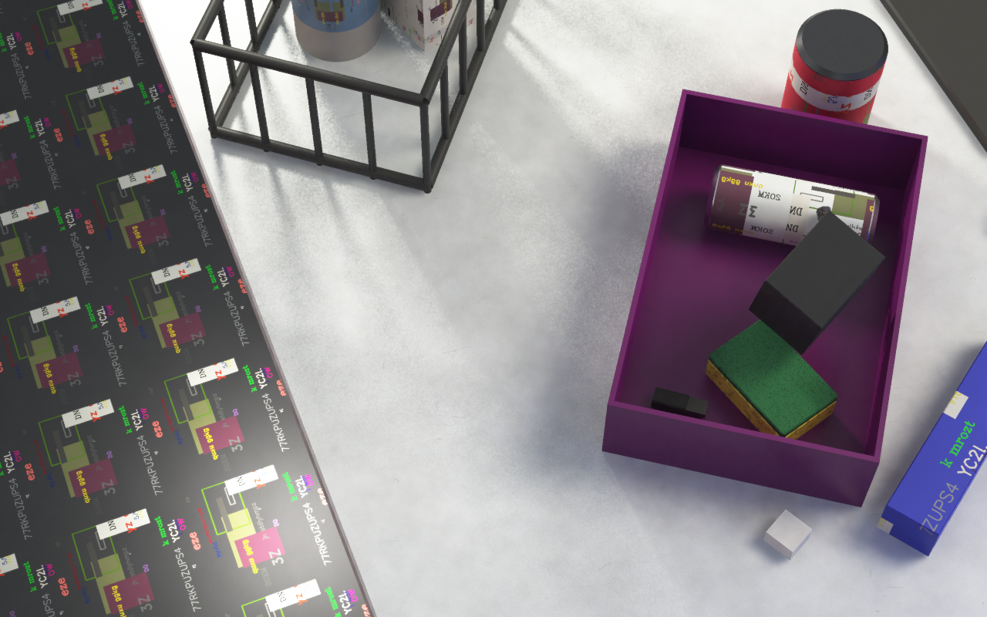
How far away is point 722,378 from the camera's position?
56.46 inches

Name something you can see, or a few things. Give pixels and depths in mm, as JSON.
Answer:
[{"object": "plug", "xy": [678, 402], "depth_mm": 1431}, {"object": "sponge", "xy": [770, 382], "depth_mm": 1422}]

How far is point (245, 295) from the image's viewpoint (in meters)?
2.489

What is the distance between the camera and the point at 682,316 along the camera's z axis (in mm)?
1486

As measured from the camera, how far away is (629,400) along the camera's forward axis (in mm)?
1446

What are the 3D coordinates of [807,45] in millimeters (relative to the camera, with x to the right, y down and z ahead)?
(252, -211, 1493)

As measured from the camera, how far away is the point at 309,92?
4.854 ft

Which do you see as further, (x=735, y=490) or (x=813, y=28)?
(x=813, y=28)

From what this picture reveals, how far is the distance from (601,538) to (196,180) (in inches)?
52.80

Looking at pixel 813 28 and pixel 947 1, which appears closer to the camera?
pixel 813 28

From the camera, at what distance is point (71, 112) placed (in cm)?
264.6

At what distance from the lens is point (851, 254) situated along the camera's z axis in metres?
1.355

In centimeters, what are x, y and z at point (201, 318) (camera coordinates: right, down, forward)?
(-38.8, 1.3, 247.0)

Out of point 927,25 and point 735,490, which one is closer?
point 735,490

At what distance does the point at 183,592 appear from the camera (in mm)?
2268

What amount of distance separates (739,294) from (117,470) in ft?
3.645

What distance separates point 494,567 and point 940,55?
61.2 centimetres

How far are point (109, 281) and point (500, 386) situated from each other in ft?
3.844
